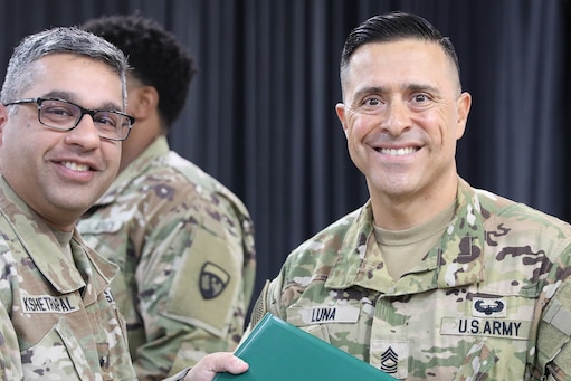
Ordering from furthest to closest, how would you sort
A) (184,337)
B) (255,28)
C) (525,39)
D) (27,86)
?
(255,28)
(525,39)
(184,337)
(27,86)

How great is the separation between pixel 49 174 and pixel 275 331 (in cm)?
47

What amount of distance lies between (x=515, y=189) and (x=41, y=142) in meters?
2.91

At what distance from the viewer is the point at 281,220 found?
490 centimetres

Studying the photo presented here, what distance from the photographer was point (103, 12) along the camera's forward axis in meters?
5.64

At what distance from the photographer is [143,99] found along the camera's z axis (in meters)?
2.52

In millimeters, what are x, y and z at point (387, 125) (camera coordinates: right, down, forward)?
(183, -116, 1705)

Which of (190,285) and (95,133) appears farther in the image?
(190,285)

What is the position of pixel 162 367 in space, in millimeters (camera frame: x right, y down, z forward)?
(-287, 412, 2170)

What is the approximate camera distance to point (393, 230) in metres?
1.80

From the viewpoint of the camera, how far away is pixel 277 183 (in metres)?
4.90

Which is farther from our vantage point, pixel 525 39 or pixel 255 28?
pixel 255 28

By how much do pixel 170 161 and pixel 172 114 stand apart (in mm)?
204

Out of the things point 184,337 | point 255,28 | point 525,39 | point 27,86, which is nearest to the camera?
point 27,86

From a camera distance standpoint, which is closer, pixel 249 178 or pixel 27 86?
pixel 27 86

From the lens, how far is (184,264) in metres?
2.23

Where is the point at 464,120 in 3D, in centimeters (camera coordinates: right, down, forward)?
(35, -14, 184)

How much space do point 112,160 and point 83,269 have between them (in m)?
0.20

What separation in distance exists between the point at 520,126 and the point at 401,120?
8.21 ft

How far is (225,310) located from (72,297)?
76 cm

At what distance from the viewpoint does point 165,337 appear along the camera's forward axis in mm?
2195

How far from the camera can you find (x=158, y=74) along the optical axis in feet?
8.42

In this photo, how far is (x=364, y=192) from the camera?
4669mm
